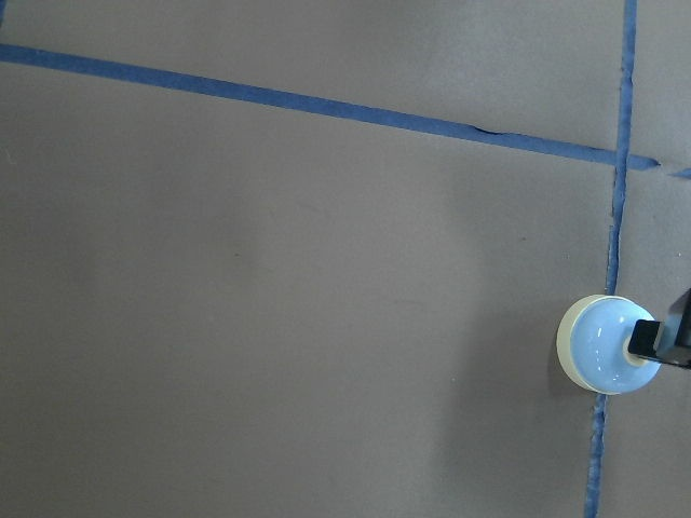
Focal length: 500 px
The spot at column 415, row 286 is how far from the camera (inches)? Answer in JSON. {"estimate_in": 12.6}
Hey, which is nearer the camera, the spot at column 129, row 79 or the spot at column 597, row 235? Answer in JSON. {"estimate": "spot at column 129, row 79"}
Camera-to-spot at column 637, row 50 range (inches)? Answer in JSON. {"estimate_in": 14.0}
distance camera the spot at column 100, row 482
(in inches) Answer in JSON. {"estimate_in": 11.0}
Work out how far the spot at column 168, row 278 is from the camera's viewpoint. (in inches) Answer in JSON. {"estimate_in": 11.5}
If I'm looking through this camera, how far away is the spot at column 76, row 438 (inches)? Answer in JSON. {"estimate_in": 11.0}
